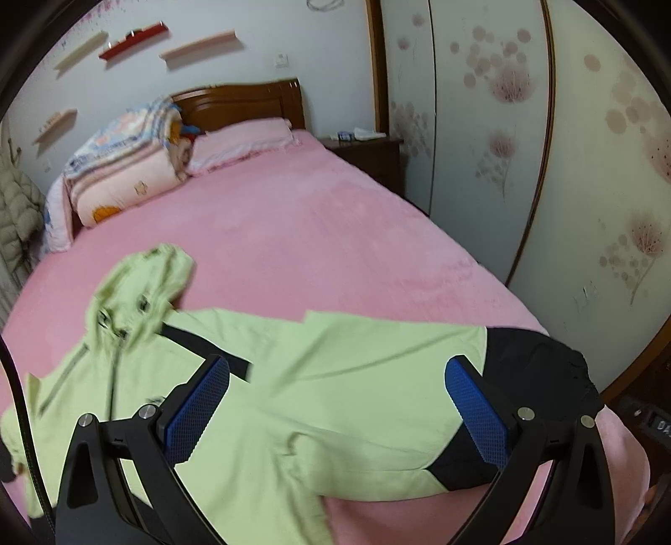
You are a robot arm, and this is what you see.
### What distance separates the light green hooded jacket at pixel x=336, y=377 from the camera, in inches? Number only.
9.8

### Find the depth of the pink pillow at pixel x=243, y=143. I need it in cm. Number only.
111.7

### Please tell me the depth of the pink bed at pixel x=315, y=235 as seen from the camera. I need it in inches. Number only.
19.5

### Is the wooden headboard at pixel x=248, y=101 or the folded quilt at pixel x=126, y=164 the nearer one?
folded quilt

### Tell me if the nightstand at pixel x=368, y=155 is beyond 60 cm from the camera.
yes

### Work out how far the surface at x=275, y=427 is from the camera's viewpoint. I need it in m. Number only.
0.203

